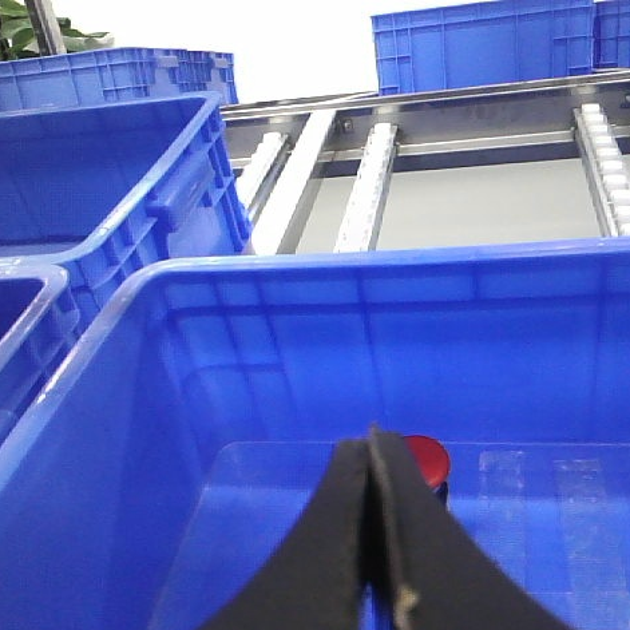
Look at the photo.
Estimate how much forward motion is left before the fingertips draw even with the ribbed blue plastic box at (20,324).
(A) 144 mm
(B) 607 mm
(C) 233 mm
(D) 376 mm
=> C
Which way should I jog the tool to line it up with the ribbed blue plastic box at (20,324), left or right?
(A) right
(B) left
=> B
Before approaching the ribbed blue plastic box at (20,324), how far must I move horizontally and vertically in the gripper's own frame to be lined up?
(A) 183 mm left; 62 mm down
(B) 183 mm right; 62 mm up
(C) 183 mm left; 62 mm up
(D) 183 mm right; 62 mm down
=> A
